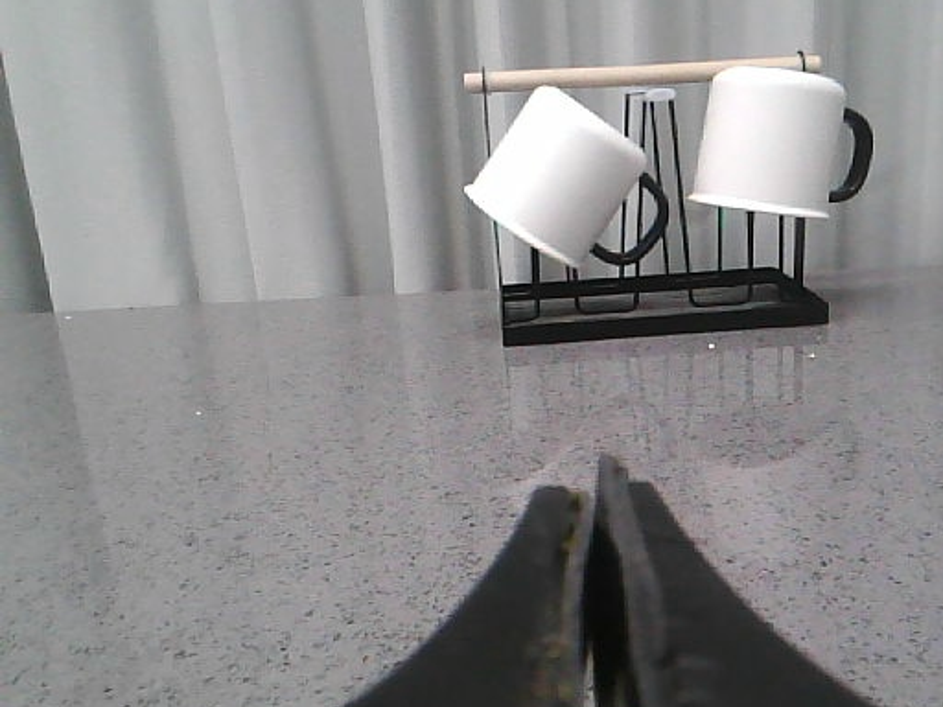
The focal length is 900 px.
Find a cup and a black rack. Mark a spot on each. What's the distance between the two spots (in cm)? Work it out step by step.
Cup: at (562, 172), depth ≈ 55.3 cm
Black rack: at (669, 301), depth ≈ 71.2 cm
Gap across the image ≈ 10.8 cm
Depth gap = 71.2 - 55.3 = 15.9 cm
Straight-line distance = √(gap across the image² + depth gap²) = √(10.8² + 15.9²) = 19.2 cm
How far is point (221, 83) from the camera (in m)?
0.73
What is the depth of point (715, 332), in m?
0.62
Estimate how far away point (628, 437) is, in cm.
44.9
